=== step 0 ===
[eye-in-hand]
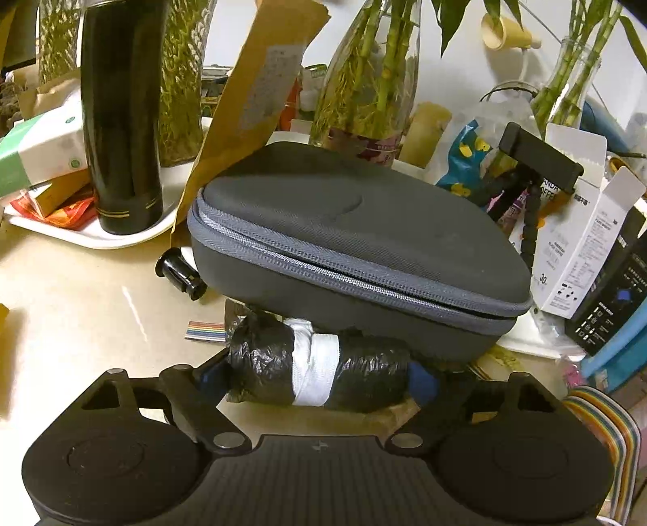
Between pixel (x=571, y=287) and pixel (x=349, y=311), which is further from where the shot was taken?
Of pixel (x=349, y=311) and pixel (x=571, y=287), the more remote from the camera is pixel (x=571, y=287).

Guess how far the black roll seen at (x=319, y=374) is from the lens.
The depth of the black roll seen at (x=319, y=374) is 11.1 centimetres.

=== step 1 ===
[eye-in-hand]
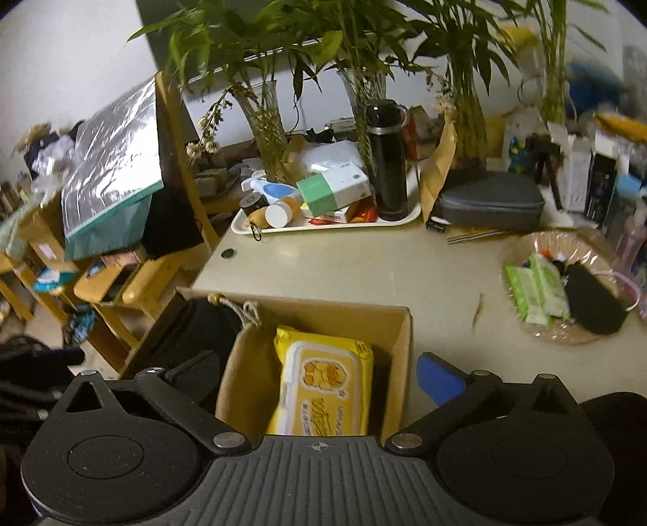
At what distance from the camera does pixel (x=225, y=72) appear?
The depth of pixel (x=225, y=72) is 55.2 centimetres.

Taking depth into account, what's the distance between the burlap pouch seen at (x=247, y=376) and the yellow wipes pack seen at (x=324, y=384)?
The direct distance between the burlap pouch seen at (x=247, y=376) and the yellow wipes pack seen at (x=324, y=384) works out to 5.8 centimetres.

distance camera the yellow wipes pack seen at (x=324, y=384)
Relative to the camera, the yellow wipes pack seen at (x=324, y=384) sits at a depth of 22.1 centimetres.

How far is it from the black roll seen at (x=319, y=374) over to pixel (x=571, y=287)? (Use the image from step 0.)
The black roll seen at (x=319, y=374) and pixel (x=571, y=287) are 26.3 centimetres apart.

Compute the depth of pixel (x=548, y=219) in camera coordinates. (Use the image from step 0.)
From the lens, pixel (x=548, y=219) is about 23.5 centimetres away.

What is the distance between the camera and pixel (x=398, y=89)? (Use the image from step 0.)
From the lens, pixel (x=398, y=89) is about 26.9 centimetres away.

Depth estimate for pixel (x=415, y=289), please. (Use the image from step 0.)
Looking through the camera, pixel (x=415, y=289) is about 13.2 centimetres away.

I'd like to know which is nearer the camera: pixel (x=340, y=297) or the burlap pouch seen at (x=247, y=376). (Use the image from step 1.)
Checking pixel (x=340, y=297) against the burlap pouch seen at (x=247, y=376), the one with less depth is the burlap pouch seen at (x=247, y=376).

